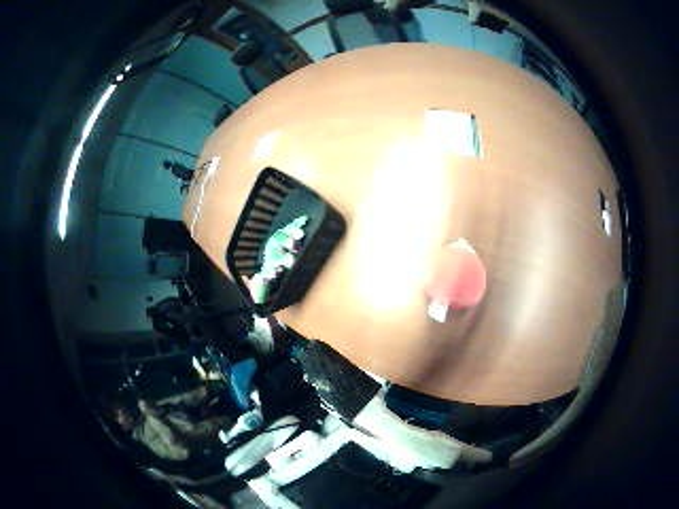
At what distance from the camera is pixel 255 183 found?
1.412 feet

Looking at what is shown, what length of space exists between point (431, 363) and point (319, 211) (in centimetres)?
51.8

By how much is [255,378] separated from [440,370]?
66.5 centimetres

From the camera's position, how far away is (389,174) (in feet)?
1.248

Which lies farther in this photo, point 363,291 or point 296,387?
point 296,387

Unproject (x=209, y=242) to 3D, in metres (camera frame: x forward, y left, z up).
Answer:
(0.914, 0.866, 0.048)

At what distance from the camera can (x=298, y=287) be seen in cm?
41.1

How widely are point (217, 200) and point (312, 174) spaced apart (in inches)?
32.60

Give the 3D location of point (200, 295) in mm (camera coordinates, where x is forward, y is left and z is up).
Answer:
(2902, 3118, -1070)

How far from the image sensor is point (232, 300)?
7.178 ft

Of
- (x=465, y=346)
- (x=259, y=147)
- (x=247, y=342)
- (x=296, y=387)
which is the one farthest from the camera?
(x=247, y=342)

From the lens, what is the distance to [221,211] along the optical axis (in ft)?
2.742

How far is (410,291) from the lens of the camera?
0.341 meters

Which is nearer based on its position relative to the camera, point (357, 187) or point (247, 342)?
point (357, 187)

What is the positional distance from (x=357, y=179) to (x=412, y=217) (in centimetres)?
18.7

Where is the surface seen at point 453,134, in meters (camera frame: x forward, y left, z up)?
(0.295, -0.314, 0.307)

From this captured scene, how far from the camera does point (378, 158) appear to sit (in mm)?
396

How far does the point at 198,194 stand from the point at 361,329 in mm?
1812

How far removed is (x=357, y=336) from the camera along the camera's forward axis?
1.290ft

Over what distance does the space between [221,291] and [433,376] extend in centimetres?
310.7

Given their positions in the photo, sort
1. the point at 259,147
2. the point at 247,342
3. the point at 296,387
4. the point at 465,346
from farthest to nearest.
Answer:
the point at 247,342, the point at 259,147, the point at 296,387, the point at 465,346

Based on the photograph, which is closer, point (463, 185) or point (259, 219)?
point (463, 185)

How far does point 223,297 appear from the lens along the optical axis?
7.701ft
